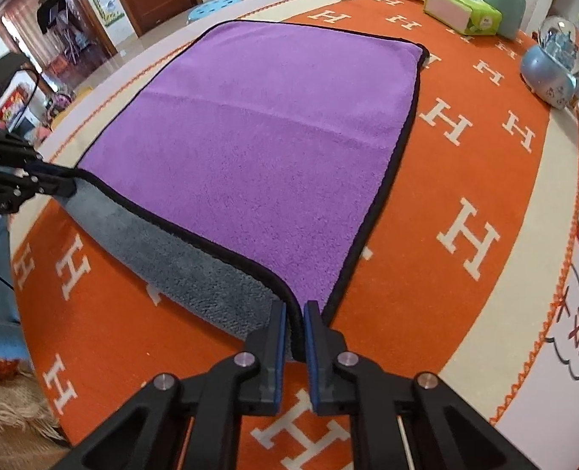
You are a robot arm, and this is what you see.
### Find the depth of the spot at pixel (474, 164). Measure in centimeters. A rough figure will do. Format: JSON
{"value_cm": 17}

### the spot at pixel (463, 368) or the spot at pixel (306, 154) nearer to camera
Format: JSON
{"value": "spot at pixel (463, 368)"}

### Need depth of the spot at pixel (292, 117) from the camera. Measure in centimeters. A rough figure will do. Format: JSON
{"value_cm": 20}

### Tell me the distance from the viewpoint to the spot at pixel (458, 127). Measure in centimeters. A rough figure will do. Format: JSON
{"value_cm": 19}

